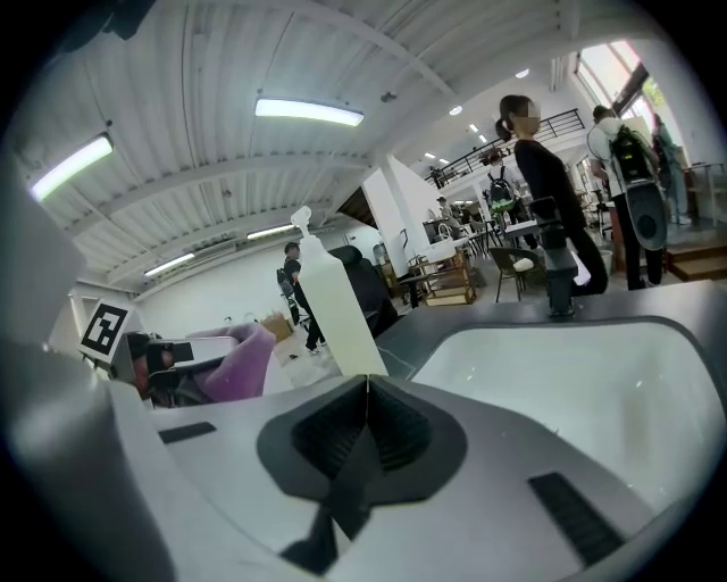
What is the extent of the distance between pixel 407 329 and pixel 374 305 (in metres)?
0.863

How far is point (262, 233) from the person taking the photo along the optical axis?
353.5cm

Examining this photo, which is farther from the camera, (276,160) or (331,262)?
(276,160)

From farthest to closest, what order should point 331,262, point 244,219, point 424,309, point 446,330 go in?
1. point 244,219
2. point 424,309
3. point 446,330
4. point 331,262

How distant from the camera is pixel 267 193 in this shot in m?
2.803

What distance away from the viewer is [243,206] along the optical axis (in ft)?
9.053

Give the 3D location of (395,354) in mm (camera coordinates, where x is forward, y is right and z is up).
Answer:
(360, 61, -136)

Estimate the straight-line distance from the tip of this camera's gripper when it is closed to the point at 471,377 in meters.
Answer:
0.235

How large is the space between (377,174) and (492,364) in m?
4.400

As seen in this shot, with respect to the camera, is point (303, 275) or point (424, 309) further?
point (424, 309)

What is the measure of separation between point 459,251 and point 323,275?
2235mm

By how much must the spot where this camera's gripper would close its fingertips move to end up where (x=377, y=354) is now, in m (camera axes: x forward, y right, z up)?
(0.158, 0.022, -0.047)

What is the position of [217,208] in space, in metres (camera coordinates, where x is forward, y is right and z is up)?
(2.336, -2.733, 1.512)

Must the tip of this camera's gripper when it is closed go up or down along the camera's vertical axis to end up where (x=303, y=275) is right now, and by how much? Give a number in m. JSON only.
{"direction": "up", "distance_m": 0.077}

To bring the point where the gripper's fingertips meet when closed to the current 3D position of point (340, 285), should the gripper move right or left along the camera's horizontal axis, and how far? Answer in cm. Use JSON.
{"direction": "left", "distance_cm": 3.3}

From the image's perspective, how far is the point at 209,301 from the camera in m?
3.504

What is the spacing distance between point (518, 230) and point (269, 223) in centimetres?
472.0

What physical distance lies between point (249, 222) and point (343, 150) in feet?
8.147

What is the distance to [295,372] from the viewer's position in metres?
2.203

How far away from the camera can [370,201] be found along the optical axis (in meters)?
3.585

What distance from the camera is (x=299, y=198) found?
3.559m

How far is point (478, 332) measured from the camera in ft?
1.045

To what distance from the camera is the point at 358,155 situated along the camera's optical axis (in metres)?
2.776

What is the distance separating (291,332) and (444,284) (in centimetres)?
410.4

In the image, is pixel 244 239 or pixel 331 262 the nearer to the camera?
pixel 331 262

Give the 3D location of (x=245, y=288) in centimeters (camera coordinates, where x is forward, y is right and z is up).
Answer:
(408.2, -331.4, 9.8)

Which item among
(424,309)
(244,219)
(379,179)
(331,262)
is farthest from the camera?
(379,179)
